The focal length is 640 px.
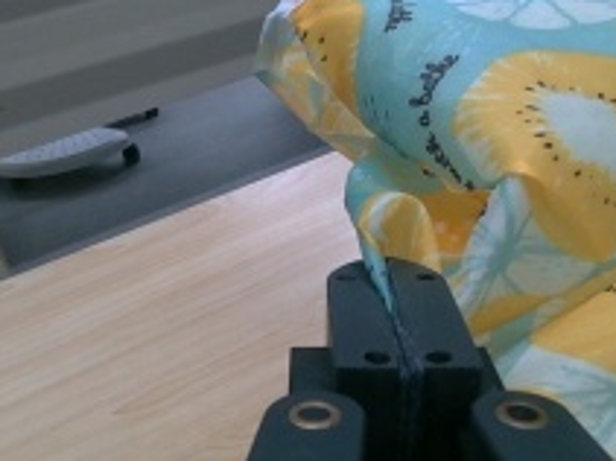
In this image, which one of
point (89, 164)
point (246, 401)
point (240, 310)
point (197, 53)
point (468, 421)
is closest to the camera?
point (468, 421)

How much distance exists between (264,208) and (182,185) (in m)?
1.323

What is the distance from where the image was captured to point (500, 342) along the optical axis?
0.445 ft

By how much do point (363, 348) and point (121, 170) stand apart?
1.930m

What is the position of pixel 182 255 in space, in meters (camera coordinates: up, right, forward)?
(-0.019, -0.094, 0.477)

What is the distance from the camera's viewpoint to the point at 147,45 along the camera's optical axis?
4.585ft

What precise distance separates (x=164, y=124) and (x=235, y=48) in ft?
2.383

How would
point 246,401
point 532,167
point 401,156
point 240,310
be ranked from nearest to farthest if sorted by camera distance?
1. point 532,167
2. point 401,156
3. point 246,401
4. point 240,310

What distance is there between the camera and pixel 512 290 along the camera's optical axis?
0.440ft

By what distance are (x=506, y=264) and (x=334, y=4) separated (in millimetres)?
81

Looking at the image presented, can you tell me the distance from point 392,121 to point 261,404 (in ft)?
0.753

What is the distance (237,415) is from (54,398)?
4.54 inches

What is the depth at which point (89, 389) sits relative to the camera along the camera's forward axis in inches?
14.61

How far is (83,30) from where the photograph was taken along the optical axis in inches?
51.85

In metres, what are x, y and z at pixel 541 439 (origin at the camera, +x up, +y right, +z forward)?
(-0.022, 0.025, 0.066)

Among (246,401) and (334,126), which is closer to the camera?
(334,126)

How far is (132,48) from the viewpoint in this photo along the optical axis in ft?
4.550

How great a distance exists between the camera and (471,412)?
7.2 cm

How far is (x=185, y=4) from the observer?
1.407 metres

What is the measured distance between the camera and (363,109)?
164 millimetres

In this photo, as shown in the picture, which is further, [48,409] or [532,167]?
[48,409]

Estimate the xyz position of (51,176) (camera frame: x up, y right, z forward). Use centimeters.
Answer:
(16.0, -77.3, 193.1)

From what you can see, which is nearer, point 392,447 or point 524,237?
point 392,447
